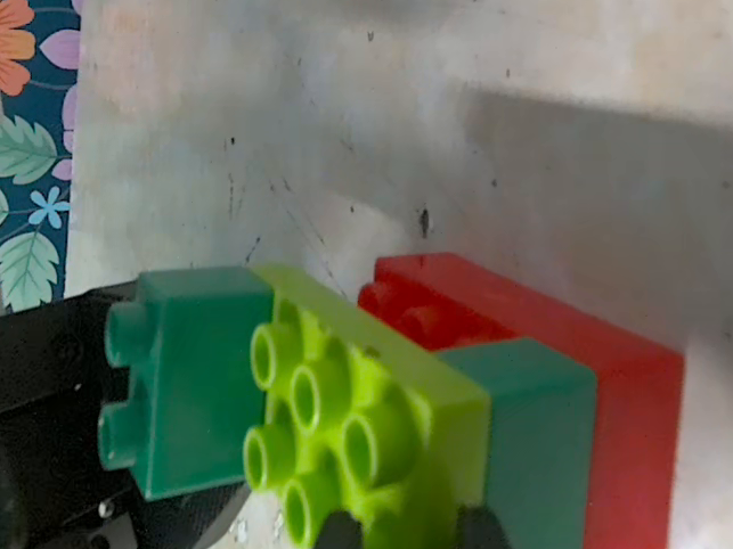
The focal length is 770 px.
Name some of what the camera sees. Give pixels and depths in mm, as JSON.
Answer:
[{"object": "lime-green brick", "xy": [361, 433], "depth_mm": 89}]

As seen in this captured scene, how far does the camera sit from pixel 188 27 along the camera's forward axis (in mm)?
284

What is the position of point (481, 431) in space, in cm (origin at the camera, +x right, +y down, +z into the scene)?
(1.3, 1.5, 8.9)

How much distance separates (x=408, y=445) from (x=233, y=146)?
0.18m

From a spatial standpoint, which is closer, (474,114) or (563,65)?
(563,65)

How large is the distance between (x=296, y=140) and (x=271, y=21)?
0.04 metres

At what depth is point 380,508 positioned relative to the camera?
0.281 feet

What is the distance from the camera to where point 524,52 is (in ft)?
0.43

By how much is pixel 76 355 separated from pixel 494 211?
0.10 meters

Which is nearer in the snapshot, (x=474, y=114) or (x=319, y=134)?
(x=474, y=114)

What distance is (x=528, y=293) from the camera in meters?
0.13

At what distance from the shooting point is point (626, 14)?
4.40 inches

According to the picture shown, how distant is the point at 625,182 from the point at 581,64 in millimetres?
20

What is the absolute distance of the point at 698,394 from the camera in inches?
4.32

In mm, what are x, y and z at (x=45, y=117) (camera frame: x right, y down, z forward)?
(-266, -125, 633)

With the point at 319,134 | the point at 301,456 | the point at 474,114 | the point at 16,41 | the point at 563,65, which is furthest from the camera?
the point at 16,41

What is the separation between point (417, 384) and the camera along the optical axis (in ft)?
0.29

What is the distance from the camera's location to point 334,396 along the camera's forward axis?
0.09m
